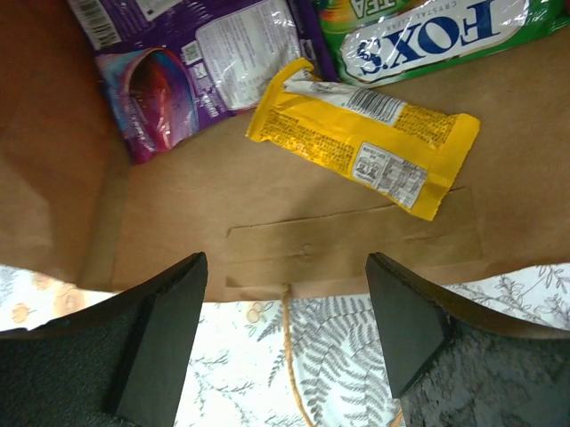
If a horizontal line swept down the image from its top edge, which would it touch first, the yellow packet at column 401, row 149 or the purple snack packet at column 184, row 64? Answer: the purple snack packet
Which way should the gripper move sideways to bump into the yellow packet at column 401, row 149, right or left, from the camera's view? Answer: right
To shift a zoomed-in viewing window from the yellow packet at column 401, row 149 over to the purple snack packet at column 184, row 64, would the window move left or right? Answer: left
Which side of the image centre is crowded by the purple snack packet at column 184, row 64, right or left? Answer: left
